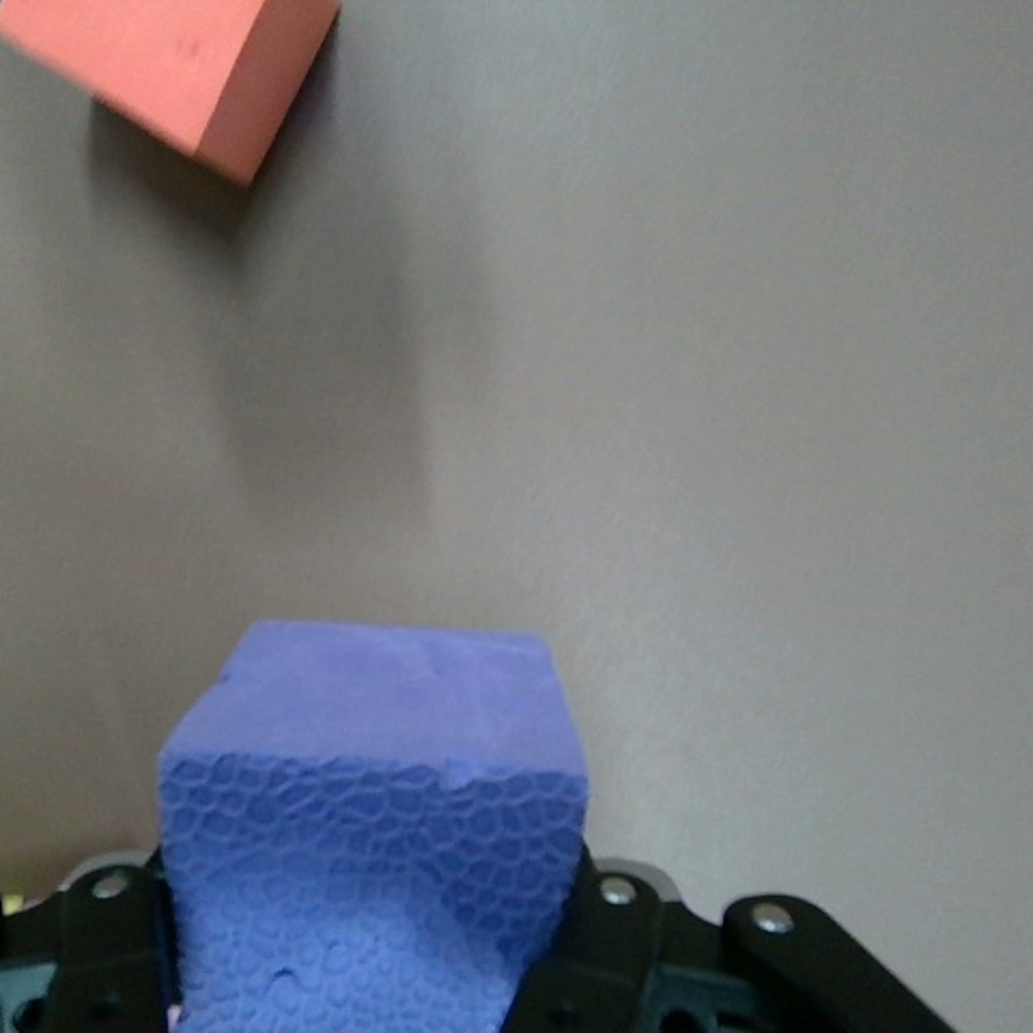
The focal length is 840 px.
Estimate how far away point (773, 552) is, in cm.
29.5
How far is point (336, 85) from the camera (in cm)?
26.5
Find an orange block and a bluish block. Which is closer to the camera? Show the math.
Orange block: pixel (209, 74), depth ≈ 21.2 cm
Bluish block: pixel (373, 786), depth ≈ 11.3 cm
Comparison: 11.3 < 21.2
Closer to the camera: bluish block
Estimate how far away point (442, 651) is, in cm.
15.8
